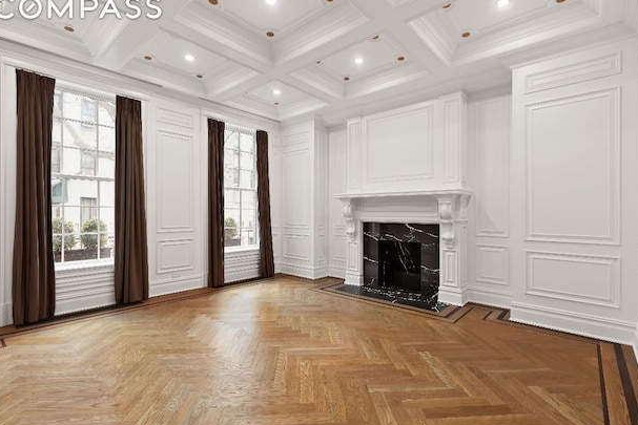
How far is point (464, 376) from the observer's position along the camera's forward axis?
8.17 feet

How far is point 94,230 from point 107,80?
1.93 meters

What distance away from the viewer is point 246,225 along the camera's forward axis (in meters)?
6.34

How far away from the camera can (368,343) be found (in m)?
3.13

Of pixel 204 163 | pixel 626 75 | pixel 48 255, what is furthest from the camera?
pixel 204 163

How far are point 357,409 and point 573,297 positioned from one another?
269 cm

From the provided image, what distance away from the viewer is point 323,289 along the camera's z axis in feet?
17.6

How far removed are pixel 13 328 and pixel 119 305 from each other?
105 cm

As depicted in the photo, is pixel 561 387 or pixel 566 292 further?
pixel 566 292

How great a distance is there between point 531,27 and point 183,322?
479cm

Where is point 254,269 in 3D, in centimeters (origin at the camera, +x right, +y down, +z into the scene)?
(-116, 103, 625)

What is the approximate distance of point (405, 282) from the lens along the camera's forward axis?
17.9 feet

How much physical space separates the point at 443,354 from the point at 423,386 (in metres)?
0.64

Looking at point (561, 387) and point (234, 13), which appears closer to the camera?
point (561, 387)

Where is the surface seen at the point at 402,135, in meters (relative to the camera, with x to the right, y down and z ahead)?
(1.26, -1.16, 5.17)

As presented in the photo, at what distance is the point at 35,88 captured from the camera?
12.6 feet

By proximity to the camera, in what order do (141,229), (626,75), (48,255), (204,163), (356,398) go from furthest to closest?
(204,163)
(141,229)
(48,255)
(626,75)
(356,398)

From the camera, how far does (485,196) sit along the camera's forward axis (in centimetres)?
451

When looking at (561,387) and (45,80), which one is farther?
(45,80)

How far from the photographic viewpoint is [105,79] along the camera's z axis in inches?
173

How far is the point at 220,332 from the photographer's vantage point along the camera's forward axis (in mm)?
3446

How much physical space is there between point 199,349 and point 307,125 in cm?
435

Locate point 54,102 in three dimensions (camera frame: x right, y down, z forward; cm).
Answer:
(-315, -131, 415)
